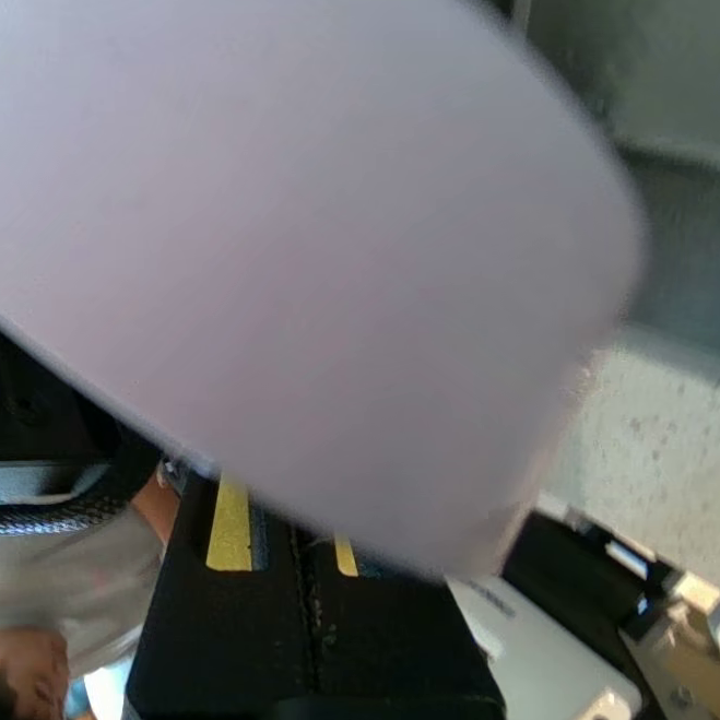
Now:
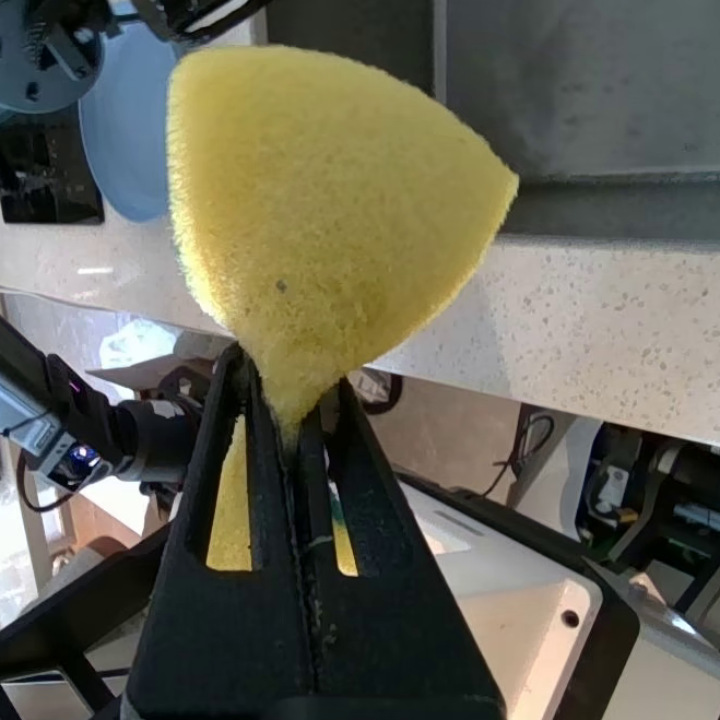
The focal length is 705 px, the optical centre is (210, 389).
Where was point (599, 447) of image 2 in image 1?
hidden
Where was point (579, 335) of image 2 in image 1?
[699, 489]
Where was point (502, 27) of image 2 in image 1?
out of view
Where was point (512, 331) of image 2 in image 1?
[604, 449]
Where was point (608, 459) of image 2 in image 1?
hidden
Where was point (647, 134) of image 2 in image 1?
out of view
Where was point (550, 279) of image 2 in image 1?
[676, 412]
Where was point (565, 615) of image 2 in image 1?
out of view
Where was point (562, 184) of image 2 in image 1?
[672, 155]
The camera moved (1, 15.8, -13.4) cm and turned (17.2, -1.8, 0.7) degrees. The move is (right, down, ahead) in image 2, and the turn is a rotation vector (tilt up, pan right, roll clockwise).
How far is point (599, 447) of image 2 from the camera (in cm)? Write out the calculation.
Match in image 1: hidden, so can't triangulate
Estimated depth ≈ 107.9 cm
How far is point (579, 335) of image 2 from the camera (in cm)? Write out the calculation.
Match in image 1: (699, 489)
Lens distortion: small
With the camera's turn undone = (699, 489) rotated by (-17.2, 1.8, -0.7) degrees = (784, 720)
Parallax in y = 720 - 335 = 385 px
Pixels from centre = 720 - 389 = 331 px
Depth = (focal length · move down - pixels from centre · move ahead) / parallax = (705 · 15.8 - 331 · (-13.4)) / 385 = (11139 - (-4435.4)) / 385 = 15574.4 / 385 = 40.5 cm
